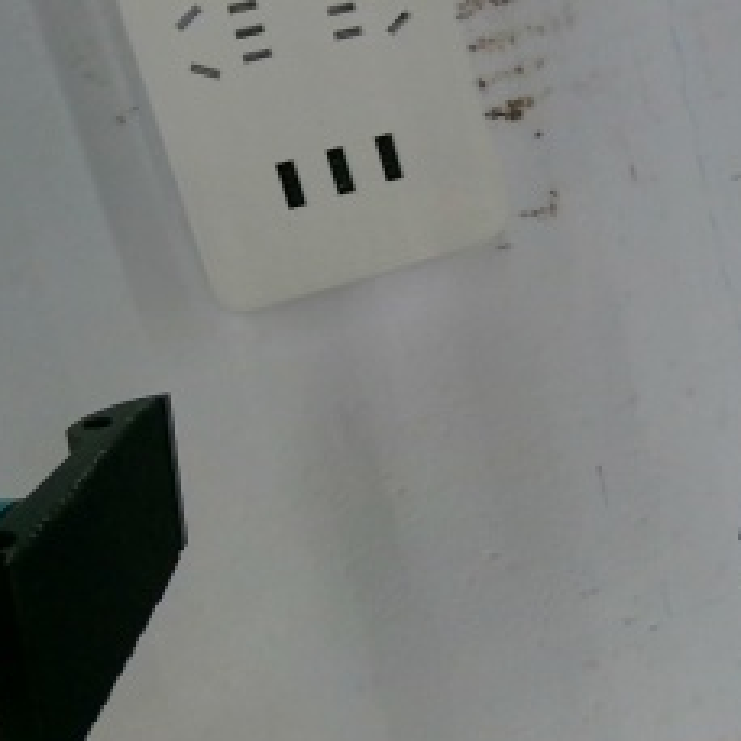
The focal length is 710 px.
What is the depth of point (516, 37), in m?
0.22
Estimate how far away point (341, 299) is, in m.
0.22
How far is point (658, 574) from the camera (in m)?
0.25
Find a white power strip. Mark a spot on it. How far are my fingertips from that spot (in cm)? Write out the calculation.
Where the fingertips would meet: at (442, 428), depth: about 11.2 cm
White power strip: at (328, 147), depth: about 18.7 cm
Ahead = object depth - fingertip depth = 18.7 - 11.2 = 7.5 cm
Right of the fingertips: about -2.4 cm
Down from the fingertips: about -7.1 cm
Distance = sqrt(ahead^2 + right^2 + down^2) = sqrt(7.5^2 + (-2.4)^2 + (-7.1)^2) = 10.6 cm
